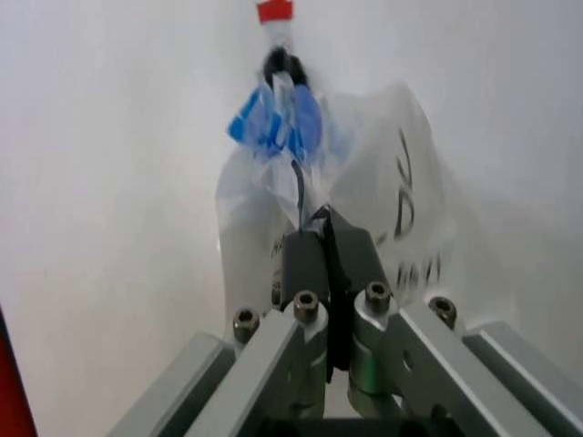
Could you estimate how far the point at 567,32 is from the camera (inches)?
15.8

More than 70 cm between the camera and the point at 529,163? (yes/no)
No.

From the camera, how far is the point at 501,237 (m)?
0.450

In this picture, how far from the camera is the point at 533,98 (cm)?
41.9

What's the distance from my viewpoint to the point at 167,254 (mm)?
589

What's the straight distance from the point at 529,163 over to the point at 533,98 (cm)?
6.9

